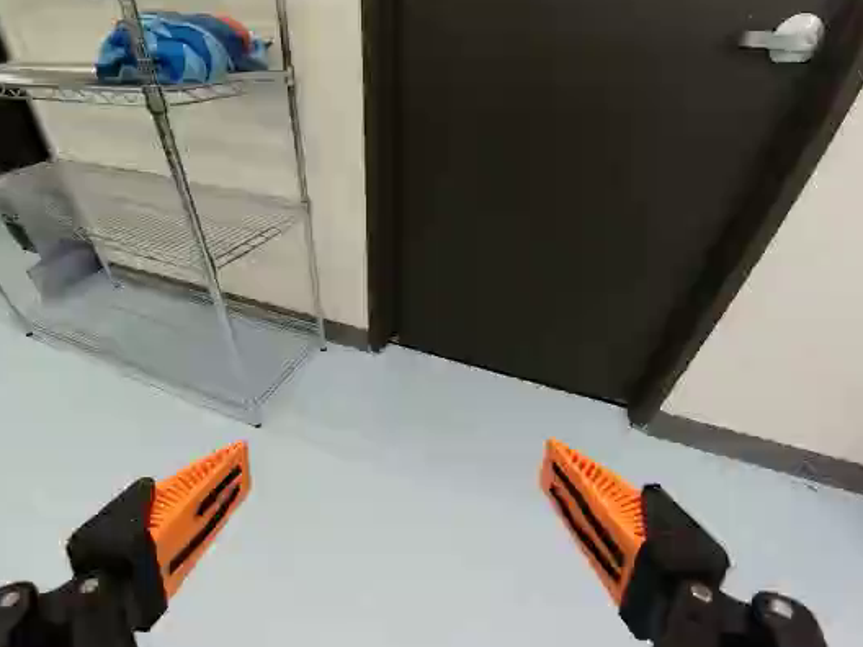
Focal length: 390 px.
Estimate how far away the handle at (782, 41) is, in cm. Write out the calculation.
Physical size ≈ 6.5 cm
Edge pixels: (782, 22), (782, 62)
Size in the image = 62 - 22 = 40 px
Distance = focal length × physical size / size in the image = 390 × 6.5 / 40 = 63.4 cm
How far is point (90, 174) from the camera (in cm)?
136.0
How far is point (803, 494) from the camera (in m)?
1.031
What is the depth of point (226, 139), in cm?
113.4
